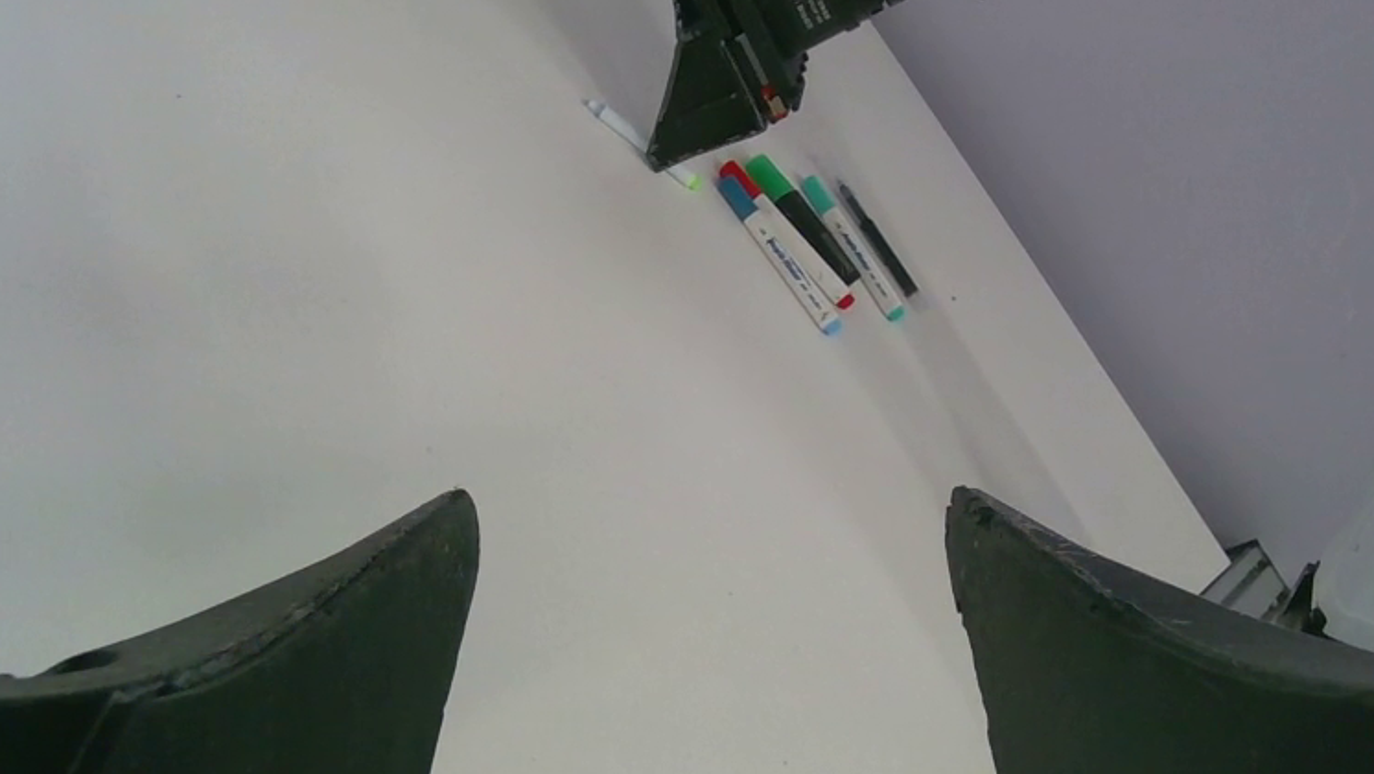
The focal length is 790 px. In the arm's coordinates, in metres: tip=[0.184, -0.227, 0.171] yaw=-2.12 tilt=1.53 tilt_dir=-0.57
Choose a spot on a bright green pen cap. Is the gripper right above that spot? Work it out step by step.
Bright green pen cap: pixel (767, 177)
Going straight down, the gripper lands at: (442, 721)
Gap right in the image ≈ 0.133 m
Gap up in the image ≈ 0.365 m
Image right, in the arm's axes = (cos(yaw), sin(yaw)) = (cos(-2.12), sin(-2.12)) = (-0.522, -0.853)
Image up, in the arm's axes = (-sin(yaw), cos(yaw)) = (0.853, -0.522)
Move = gap right × image right + gap up × image up = 0.133 × (-0.522, -0.853) + 0.365 × (0.853, -0.522) = (0.242, -0.304) m
New position = tip + move = (0.184, -0.227) + (0.242, -0.304) = (0.426, -0.531) m
Distance to move = √(0.242² + (-0.304)²) = 0.389 m
Lined up (within 0.02 m)? 0.389 ≥ 0.02, so no
